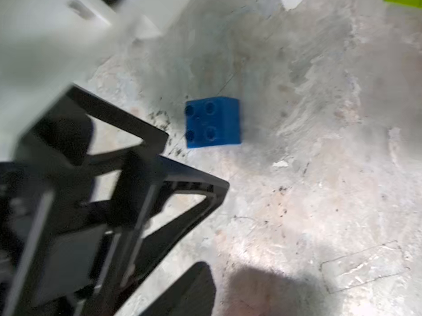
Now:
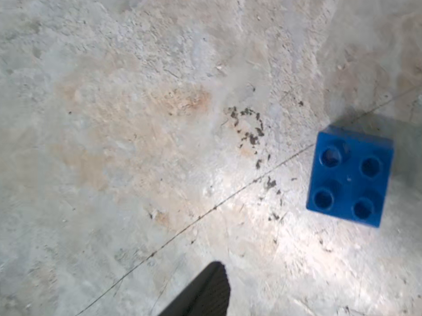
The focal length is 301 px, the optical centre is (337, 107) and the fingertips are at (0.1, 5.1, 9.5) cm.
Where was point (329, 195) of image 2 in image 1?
[193, 132]
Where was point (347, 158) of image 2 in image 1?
[199, 108]
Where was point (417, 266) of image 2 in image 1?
[268, 171]
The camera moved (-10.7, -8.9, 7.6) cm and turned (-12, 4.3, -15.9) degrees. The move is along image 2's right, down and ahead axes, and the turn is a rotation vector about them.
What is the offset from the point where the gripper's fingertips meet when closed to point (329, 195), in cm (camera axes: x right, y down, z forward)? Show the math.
Same point in image 1: (193, 132)
Lens distortion: small
Without the rotation = (193, 132) rotated by (12, -4.3, 15.9) degrees = (169, 23)
Parallax in y = 23 − 195 = -172 px
Pixels from centre = 23 − 107 = -84 px
Depth = (focal length × move down − pixels from centre × move ahead) ÷ parallax = (301 × (-8.9) − (-84) × 7.6) ÷ (-172) = (-2678.9 − (-638.4)) ÷ (-172) = -2040.5 ÷ (-172) = 11.9 cm
Right of the camera ≈ -0.3 cm
Down from the camera ≈ 3.2 cm
From the fingertips = (right, down, depth) − fingertips = (-0.3, 3.2, 11.9) − (0.1, 5.1, 9.5) = (-0.4, -1.9, 2.4) cm
If I closed now, would that point be between the fingertips? no
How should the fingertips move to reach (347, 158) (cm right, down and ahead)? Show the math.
Same point in image 1: (199, 108)
Lens distortion: small
Without the rotation = (199, 108) rotated by (12, -4.3, 15.9) degrees = (180, -1)
Parallax in x = 180 − 347 = -167 px
Pixels from centre = 180 − 337 = -157 px
Depth = (focal length × move right − pixels from centre × move ahead) ÷ parallax = (301 × (-10.7) − (-157) × 7.6) ÷ (-167) = (-3220.7 − (-1193.2)) ÷ (-167) = -2027.5 ÷ (-167) = 12.1 cm
Right of the camera ≈ 0.4 cm
Down from the camera ≈ 1.9 cm
From the fingertips = (right, down, depth) − fingertips = (0.4, 1.9, 12.1) − (0.1, 5.1, 9.5) = (0.3, -3.2, 2.6) cm
If I closed now, would that point be between the fingertips? no
